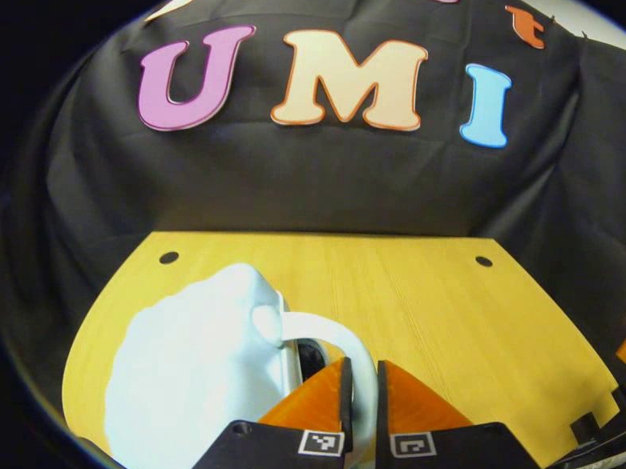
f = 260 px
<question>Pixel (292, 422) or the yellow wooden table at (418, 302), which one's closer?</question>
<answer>pixel (292, 422)</answer>
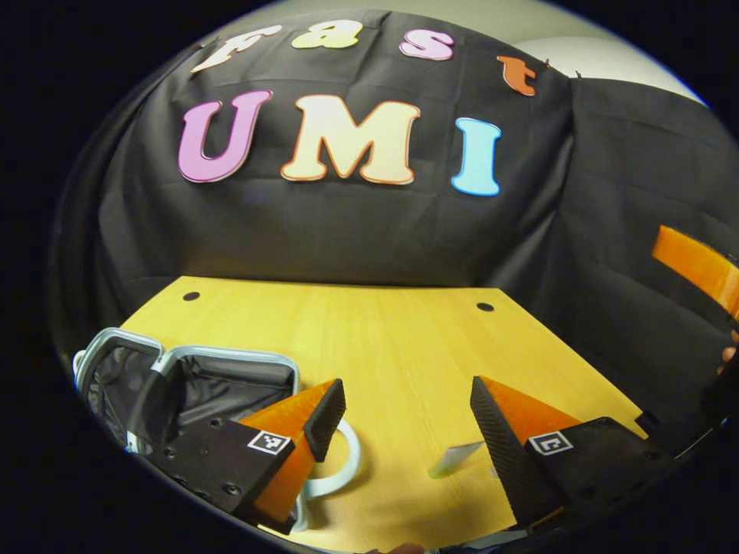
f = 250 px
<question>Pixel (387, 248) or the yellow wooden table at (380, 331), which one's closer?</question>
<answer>yellow wooden table at (380, 331)</answer>
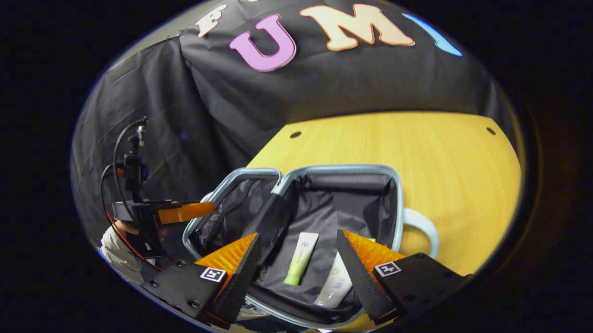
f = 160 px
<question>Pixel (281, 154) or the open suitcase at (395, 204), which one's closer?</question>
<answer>open suitcase at (395, 204)</answer>
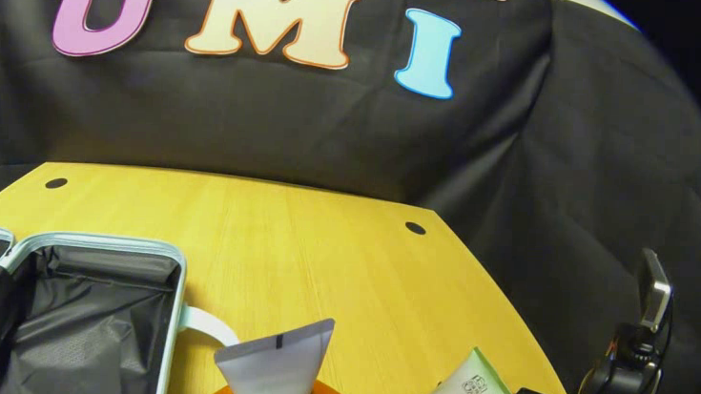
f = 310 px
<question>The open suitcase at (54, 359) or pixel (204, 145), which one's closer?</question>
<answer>open suitcase at (54, 359)</answer>
